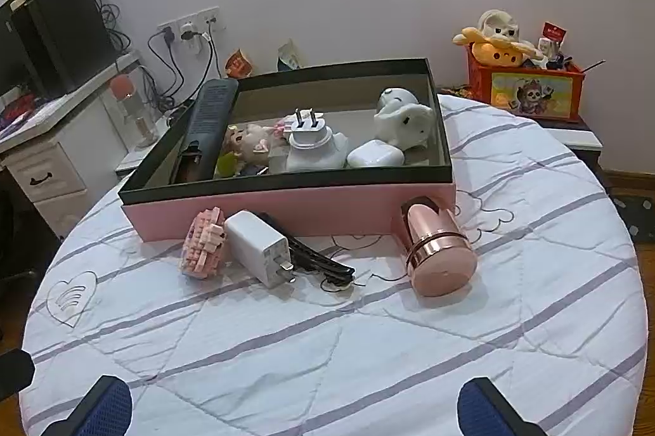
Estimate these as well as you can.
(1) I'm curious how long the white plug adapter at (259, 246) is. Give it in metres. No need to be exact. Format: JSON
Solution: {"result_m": 0.07}
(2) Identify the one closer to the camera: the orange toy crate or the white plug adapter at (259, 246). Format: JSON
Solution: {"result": "white plug adapter"}
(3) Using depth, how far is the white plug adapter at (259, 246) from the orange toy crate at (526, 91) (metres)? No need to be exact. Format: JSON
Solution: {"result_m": 0.99}
